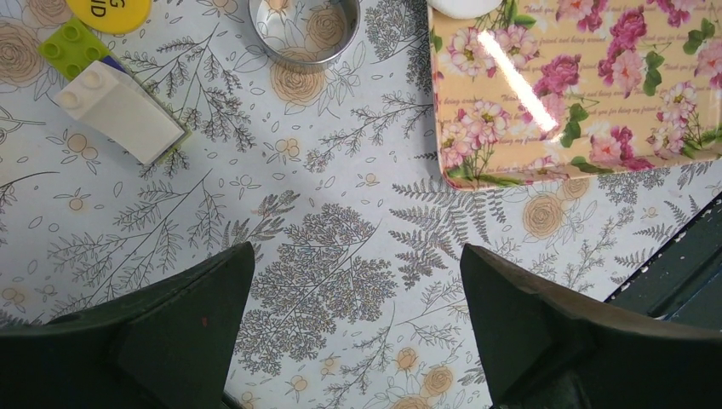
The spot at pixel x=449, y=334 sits 32.4 centimeters from the camera.
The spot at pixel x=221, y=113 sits 26.2 centimeters from the camera.
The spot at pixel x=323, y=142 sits 27.8 centimeters from the camera.
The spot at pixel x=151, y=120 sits 22.4 centimeters from the camera.
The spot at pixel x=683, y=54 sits 31.9 centimeters from the camera.
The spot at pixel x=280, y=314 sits 29.3 centimeters from the camera.
